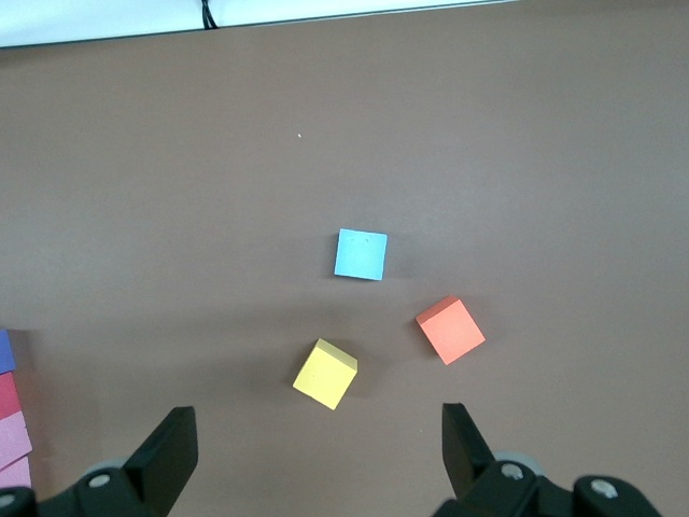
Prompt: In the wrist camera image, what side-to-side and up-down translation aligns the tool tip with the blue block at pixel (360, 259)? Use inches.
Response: right: 1.2 and up: 0.7

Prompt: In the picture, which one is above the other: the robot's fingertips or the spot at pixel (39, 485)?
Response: the robot's fingertips

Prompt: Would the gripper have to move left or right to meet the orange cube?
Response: right

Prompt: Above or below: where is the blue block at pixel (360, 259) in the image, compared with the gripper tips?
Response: above

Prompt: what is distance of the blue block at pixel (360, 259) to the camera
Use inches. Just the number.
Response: 20.9

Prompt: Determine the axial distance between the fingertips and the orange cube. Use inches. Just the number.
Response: 14.4

